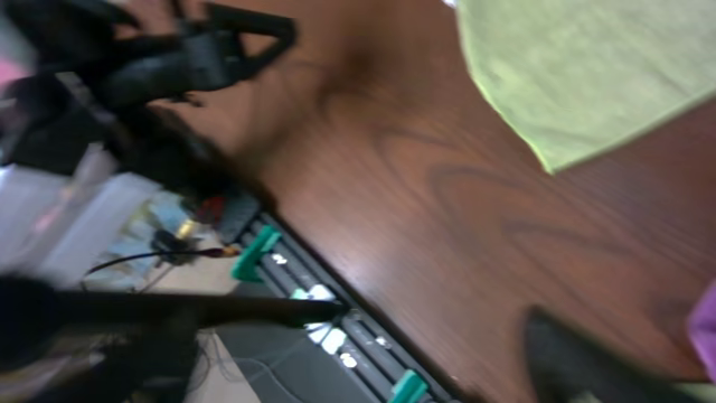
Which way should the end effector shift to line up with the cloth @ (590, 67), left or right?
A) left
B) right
B

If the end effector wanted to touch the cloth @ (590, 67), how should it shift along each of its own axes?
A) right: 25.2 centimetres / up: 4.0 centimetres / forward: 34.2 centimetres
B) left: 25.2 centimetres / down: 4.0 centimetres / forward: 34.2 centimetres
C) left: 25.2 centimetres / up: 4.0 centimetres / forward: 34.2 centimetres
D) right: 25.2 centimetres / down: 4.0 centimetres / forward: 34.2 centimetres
A

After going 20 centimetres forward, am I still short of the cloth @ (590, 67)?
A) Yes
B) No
A

